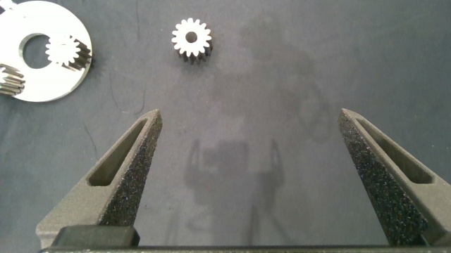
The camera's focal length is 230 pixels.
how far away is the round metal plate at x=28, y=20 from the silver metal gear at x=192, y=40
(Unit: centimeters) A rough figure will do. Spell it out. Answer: twenty-two centimetres
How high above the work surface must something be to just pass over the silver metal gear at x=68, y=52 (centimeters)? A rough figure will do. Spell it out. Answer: four centimetres
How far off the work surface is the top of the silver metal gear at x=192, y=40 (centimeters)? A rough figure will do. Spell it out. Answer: three centimetres
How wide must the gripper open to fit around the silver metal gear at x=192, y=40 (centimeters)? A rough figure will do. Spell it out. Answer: five centimetres
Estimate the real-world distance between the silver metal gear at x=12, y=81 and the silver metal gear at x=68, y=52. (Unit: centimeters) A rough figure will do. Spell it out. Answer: nine centimetres
